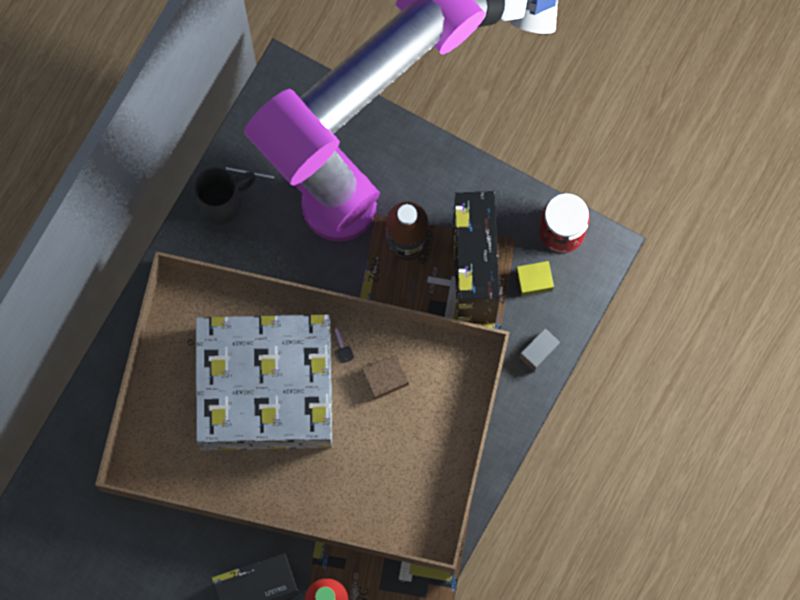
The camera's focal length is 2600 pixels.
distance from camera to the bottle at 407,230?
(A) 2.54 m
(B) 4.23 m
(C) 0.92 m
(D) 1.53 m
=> B
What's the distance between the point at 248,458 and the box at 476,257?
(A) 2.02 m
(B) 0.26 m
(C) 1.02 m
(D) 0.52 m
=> D
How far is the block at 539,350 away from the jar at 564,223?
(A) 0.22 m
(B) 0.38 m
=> A
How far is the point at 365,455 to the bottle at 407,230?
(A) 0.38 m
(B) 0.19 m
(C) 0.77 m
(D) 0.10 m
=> A
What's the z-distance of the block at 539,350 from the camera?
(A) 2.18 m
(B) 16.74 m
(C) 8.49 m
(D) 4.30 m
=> D
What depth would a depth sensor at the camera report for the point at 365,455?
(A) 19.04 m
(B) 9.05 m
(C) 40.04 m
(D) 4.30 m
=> D
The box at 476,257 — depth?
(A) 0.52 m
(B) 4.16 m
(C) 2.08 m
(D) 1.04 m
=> B
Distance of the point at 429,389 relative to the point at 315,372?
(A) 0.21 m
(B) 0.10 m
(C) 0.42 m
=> A
